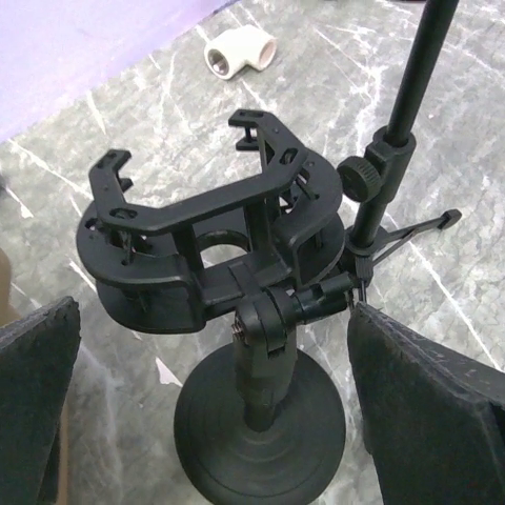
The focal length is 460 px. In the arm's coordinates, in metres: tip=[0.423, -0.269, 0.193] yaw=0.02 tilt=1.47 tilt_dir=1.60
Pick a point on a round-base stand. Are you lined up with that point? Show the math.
Round-base stand: at (268, 467)
Where the gripper would land if lowered straight down: (214, 311)
Gap right in the picture ≈ 0.018 m
Gap up in the picture ≈ -0.025 m
Picture right, in the arm's axes = (cos(yaw), sin(yaw)) = (cos(0.02), sin(0.02)) = (1.000, 0.020)
Picture up, in the arm's axes = (-sin(yaw), cos(yaw)) = (-0.020, 1.000)
Move = gap right · picture right + gap up · picture up = 0.018 · (1.000, 0.020) + (-0.025) · (-0.020, 1.000) = (0.018, -0.025) m
Target = tip + move = (0.423, -0.269) + (0.018, -0.025) = (0.441, -0.294) m
Length of the move = √(0.018² + (-0.025)²) = 0.031 m
Lined up (within 0.02 m)? 0.031 ≥ 0.02, so no
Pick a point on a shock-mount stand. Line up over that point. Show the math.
Shock-mount stand: at (278, 442)
Where the gripper would land if lowered straight down: (214, 311)
Gap right in the picture ≈ 0.025 m
Gap up in the picture ≈ -0.011 m
Picture right, in the arm's axes = (cos(yaw), sin(yaw)) = (cos(0.02), sin(0.02)) = (1.000, 0.020)
Picture up, in the arm's axes = (-sin(yaw), cos(yaw)) = (-0.020, 1.000)
Move = gap right · picture right + gap up · picture up = 0.025 · (1.000, 0.020) + (-0.011) · (-0.020, 1.000) = (0.025, -0.010) m
Target = tip + move = (0.423, -0.269) + (0.025, -0.010) = (0.448, -0.279) m
Length of the move = √(0.025² + (-0.010)²) = 0.027 m
Lined up already (within 0.02 m)? 0.027 ≥ 0.02, so no
